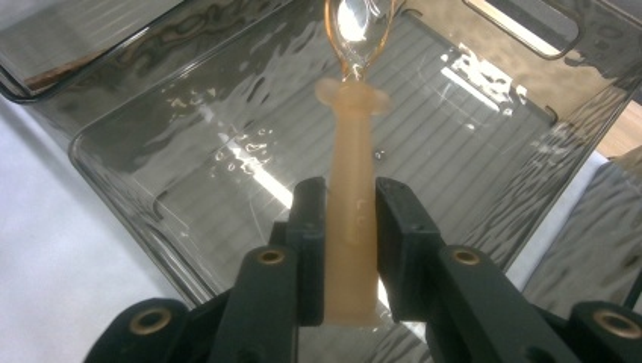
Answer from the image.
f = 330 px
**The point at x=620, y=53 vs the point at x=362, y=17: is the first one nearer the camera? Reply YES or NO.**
NO

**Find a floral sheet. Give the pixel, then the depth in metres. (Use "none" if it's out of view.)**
none

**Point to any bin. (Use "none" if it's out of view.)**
x=153, y=198

